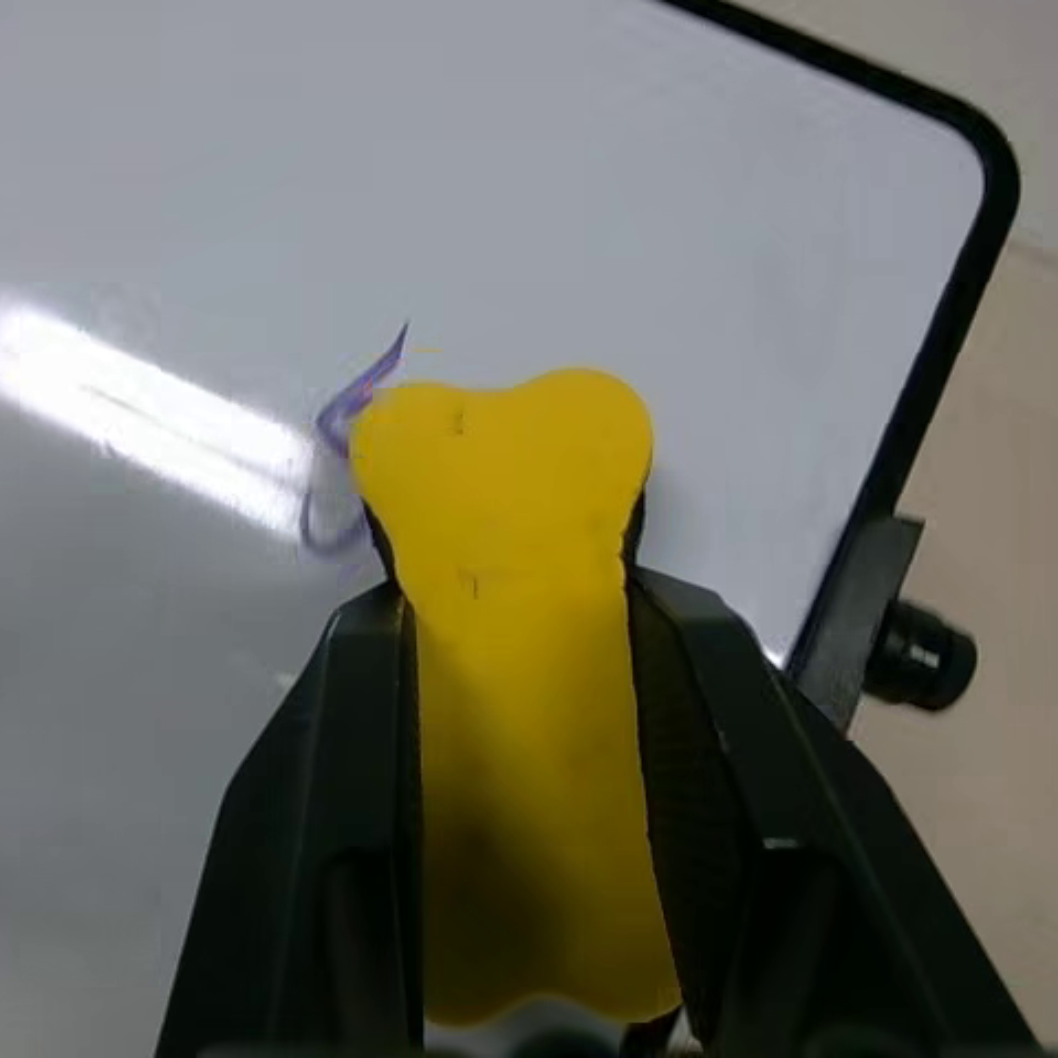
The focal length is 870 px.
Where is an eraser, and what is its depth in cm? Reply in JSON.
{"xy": [519, 664], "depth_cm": 9.7}
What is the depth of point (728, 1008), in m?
0.07
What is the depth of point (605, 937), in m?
0.09
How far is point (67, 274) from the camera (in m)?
0.13
